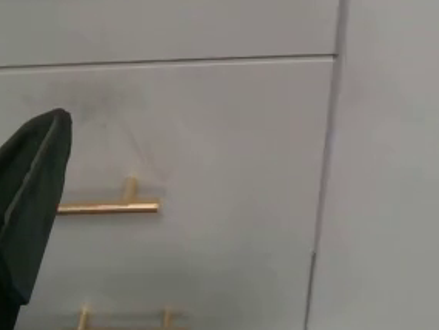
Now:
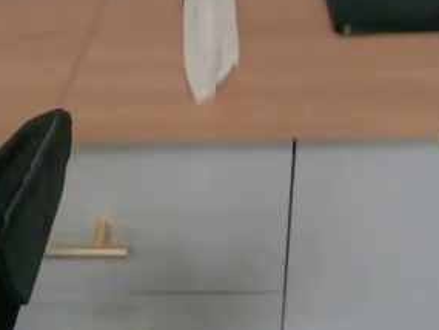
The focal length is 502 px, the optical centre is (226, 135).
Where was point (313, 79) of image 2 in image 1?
out of view
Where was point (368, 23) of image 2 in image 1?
out of view
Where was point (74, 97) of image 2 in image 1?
out of view
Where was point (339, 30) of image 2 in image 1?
out of view
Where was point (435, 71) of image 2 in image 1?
out of view
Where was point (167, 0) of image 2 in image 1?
out of view
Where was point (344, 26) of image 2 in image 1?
out of view
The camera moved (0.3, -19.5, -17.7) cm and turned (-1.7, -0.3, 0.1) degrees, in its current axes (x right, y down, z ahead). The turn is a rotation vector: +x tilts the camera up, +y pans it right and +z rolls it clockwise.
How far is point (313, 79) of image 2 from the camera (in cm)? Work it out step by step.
Match in image 1: out of view, so can't triangulate
Estimated depth ~ 33.3 cm
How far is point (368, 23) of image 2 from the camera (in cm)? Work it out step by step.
Match in image 1: out of view, so can't triangulate
Estimated depth ~ 37.5 cm
